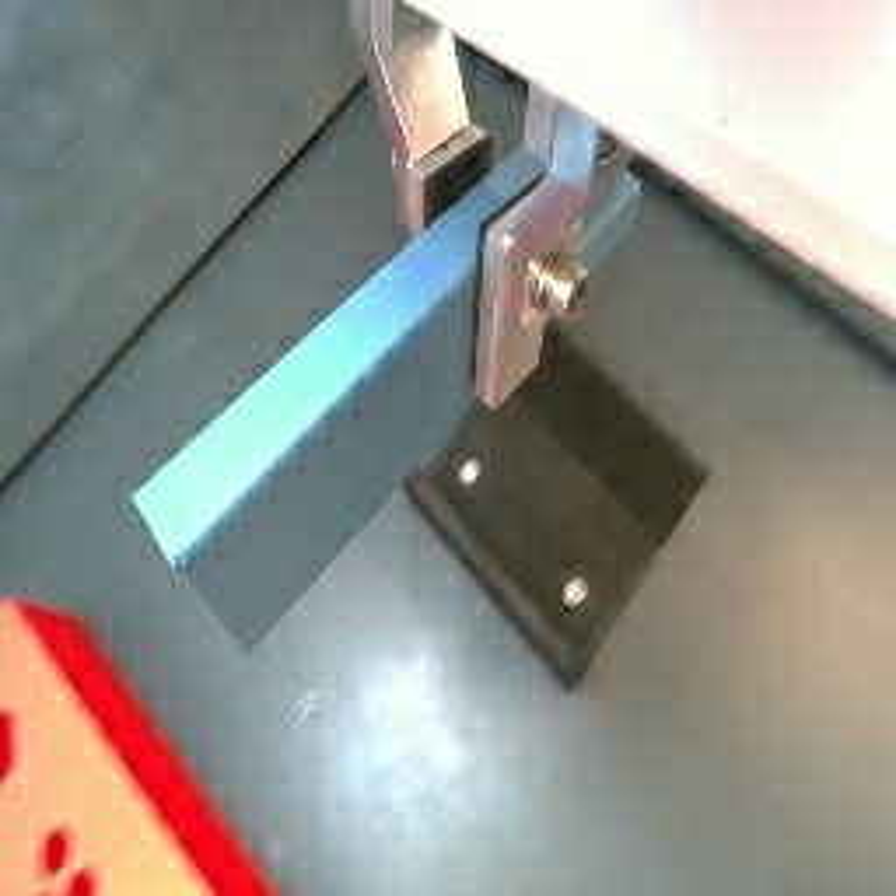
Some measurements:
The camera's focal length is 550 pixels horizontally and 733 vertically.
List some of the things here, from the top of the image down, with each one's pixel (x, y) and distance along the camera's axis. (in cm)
black metal bracket: [561, 498]; 30.5 cm
red board with holes: [92, 799]; 25.4 cm

